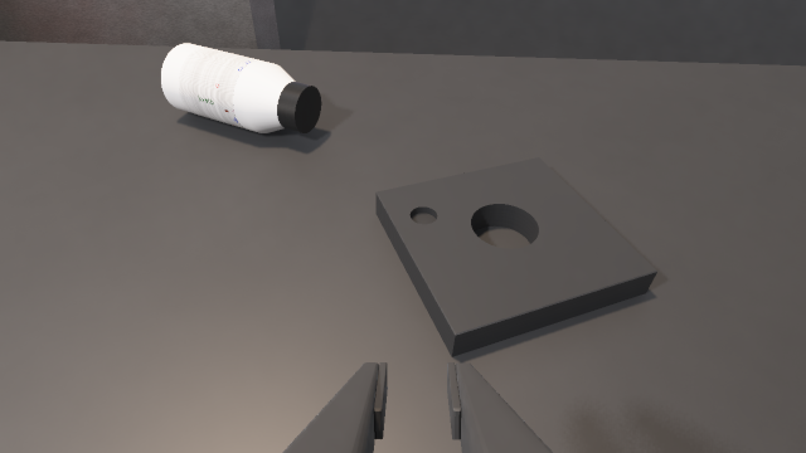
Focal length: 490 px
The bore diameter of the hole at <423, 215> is 1.4 centimeters.
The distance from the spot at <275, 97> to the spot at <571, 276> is 20.0 centimeters.
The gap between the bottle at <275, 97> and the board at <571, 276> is 7.9 centimeters.
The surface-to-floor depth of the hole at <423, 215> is 0.4 centimeters.
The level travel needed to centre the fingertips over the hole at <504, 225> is 13.7 centimeters.
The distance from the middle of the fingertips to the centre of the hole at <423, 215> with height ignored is 13.5 centimeters.
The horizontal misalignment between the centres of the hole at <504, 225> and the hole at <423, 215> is 4.0 centimeters.
